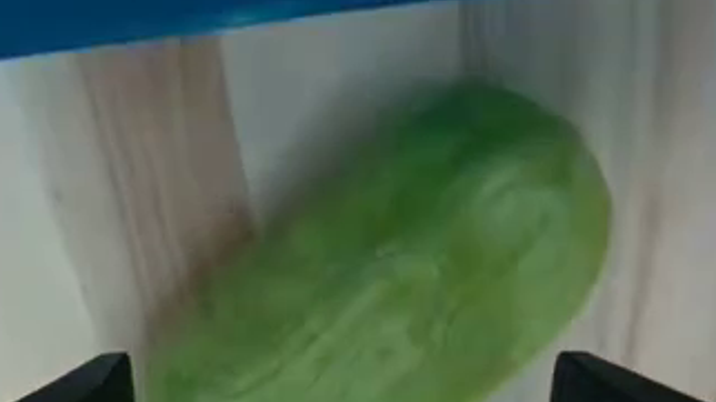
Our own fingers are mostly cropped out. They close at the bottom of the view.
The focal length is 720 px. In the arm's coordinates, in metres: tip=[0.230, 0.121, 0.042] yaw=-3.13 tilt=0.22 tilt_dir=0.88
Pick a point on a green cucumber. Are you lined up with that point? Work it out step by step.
Green cucumber: pixel (370, 334)
Going straight down, the gripper lands at: (347, 347)
Offset right in the picture ≈ 0.003 m
Offset up in the picture ≈ 0.003 m
Picture right, in the arm's axes = (cos(yaw), sin(yaw)) = (cos(-3.13), sin(-3.13)) = (-1.000, -0.012)
Picture up, in the arm's axes = (-sin(yaw), cos(yaw)) = (0.012, -1.000)
Move = offset right × picture right + offset up × picture up = 0.003 × (-1.000, -0.012) + 0.003 × (0.012, -1.000) = (-0.003, -0.003) m
Target = tip + move = (0.230, 0.121) + (-0.003, -0.003) = (0.227, 0.118) m
Distance to move = √((-0.003)² + (-0.003)²) = 0.004 m
Lined up (within 0.02 m)? 0.004 < 0.02, so yes
